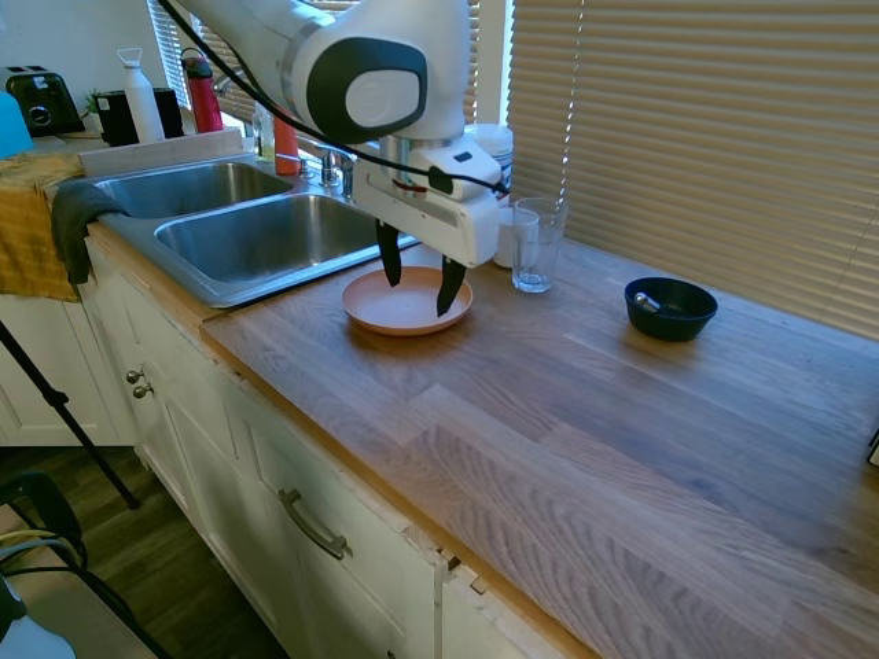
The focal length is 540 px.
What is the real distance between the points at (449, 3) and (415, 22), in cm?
3.5
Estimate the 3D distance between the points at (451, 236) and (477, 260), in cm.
3.8
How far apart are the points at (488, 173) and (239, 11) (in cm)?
25.5
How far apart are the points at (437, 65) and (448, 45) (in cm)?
1.8
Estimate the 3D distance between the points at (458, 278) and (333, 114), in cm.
24.5
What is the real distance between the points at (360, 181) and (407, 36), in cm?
20.9
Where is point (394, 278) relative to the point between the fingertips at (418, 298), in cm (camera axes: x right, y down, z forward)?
-3.0, -2.7, 1.0
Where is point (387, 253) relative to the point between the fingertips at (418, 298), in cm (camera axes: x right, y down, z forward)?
-3.7, -5.5, -1.7
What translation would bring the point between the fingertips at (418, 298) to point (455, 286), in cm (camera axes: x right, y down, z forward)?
4.5, -1.1, -5.4
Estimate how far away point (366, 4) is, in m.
0.43
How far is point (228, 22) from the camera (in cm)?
45.6
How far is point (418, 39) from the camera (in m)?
0.45
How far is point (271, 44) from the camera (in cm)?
45.7
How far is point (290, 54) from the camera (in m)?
0.43
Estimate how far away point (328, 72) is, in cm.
41.4
